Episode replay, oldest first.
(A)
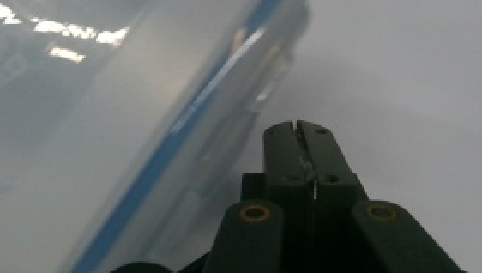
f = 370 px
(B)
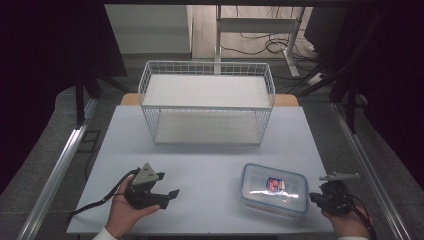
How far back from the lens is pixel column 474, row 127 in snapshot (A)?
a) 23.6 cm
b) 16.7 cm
b
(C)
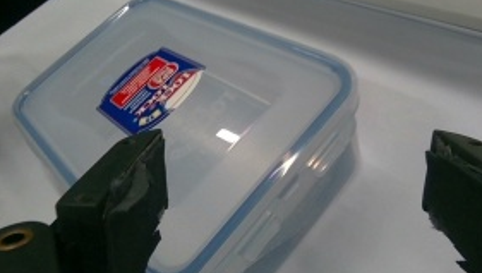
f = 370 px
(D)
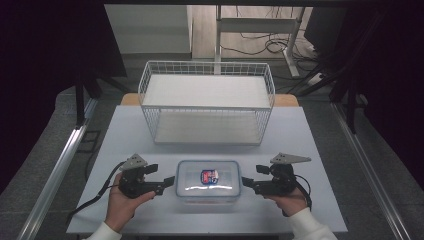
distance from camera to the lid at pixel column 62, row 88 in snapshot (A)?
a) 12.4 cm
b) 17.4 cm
b
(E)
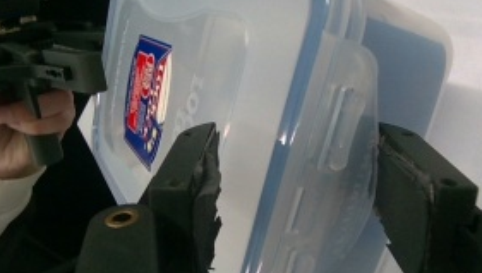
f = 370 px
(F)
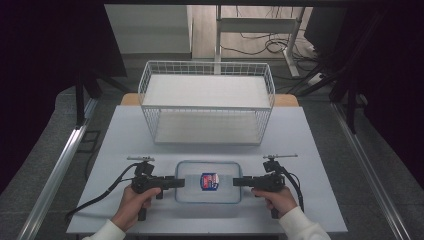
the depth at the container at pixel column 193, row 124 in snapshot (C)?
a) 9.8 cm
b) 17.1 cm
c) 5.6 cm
b
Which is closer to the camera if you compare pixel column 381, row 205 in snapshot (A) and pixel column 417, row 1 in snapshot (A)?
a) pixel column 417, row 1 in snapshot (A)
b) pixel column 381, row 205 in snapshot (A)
b
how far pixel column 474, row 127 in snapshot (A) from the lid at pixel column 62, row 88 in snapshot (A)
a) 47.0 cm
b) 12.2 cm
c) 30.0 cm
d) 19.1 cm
d
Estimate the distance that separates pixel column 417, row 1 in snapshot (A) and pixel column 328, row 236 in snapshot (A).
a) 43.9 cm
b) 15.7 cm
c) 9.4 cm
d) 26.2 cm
b
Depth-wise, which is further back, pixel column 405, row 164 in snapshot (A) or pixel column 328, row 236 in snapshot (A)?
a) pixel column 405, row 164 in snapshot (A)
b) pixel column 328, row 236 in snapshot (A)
a
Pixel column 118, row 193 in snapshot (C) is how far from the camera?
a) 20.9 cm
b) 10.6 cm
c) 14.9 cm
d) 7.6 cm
d
